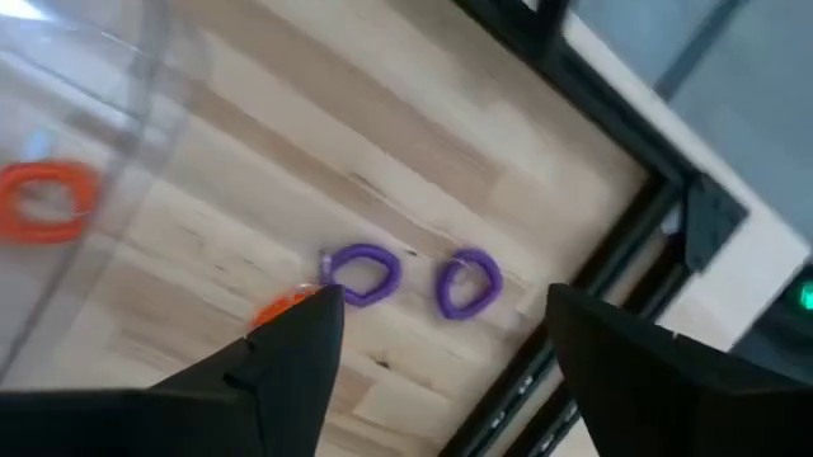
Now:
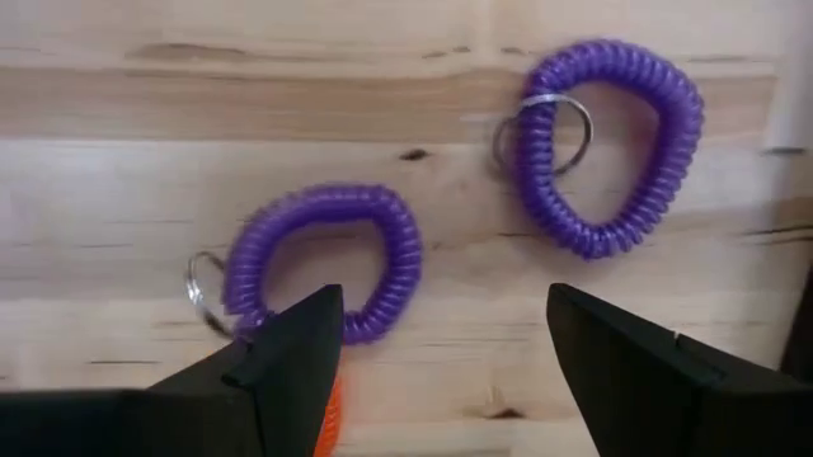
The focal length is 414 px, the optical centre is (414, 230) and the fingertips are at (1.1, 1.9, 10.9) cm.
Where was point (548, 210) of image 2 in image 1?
[443, 295]
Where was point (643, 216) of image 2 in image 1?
[470, 312]
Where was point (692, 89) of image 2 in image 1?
[502, 280]
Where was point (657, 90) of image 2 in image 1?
[493, 276]
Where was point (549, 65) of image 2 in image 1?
[467, 252]
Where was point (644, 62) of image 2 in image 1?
[492, 265]
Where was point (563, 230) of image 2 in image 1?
[444, 304]
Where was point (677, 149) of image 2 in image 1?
[491, 295]
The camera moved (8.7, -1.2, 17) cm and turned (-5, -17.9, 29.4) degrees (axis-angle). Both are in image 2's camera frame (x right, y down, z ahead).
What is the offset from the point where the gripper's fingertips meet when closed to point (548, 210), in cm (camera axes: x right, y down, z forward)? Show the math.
Same point in image 1: (443, 295)
Lens distortion: small
Corrected for the turn = (443, 295) rotated by (5, 17.9, -29.4) degrees = (596, 205)
Parallax in x = 596 − 548 = 48 px
Pixels from centre = 596 − 414 = 182 px
Depth = (focal length × move right − pixels from centre × move ahead) / parallax = (414 × 8.7 − 182 × 17) / 48 = (3601.8 − 3094) / 48 = 507.8 / 48 = 10.6 cm
Right of the camera = (x − centre x) × depth / focal length = (548 − 414) × 10.6 / 414 = 3.4 cm
Down from the camera = (y − centre y) × depth / focal length = (210 − 230) × 10.6 / 414 = -0.5 cm
Offset = (right, down, depth) − fingertips = (3.4, -0.5, 10.6) − (1.1, 1.9, 10.9) = (2.3, -2.4, -0.3) cm
Between the fingers? no
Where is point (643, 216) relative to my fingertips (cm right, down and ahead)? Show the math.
Same point in image 1: (470, 312)
Lens distortion: small
Corrected for the turn = (470, 312) rotated by (5, 17.9, -29.4) degrees = (634, 207)
Parallax in x = 634 − 643 = -9 px, too small to triangulate
Depth ≈ 11.3 cm
Right of the camera = (x − centre x) × depth / focal length = (643 − 414) × 11.3 / 414 = 6.3 cm
Down from the camera = (y − centre y) × depth / focal length = (216 − 230) × 11.3 / 414 = -0.4 cm
Offset = (right, down, depth) − fingertips = (6.3, -0.4, 11.3) − (1.1, 1.9, 10.9) = (5.2, -2.3, 0.4) cm
Between the fingers? no
